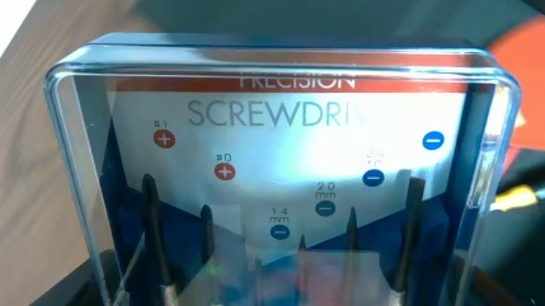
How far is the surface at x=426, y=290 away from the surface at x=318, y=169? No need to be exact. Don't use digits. three centimetres
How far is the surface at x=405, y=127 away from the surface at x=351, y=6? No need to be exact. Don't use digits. twenty-eight centimetres
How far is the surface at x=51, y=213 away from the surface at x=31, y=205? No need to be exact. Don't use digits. three centimetres
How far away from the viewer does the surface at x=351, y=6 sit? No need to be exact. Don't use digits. thirty-three centimetres
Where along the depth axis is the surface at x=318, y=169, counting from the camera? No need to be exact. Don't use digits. seven centimetres
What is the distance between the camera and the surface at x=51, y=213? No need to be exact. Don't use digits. forty-three centimetres
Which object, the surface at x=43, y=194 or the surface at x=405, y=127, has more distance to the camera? the surface at x=43, y=194
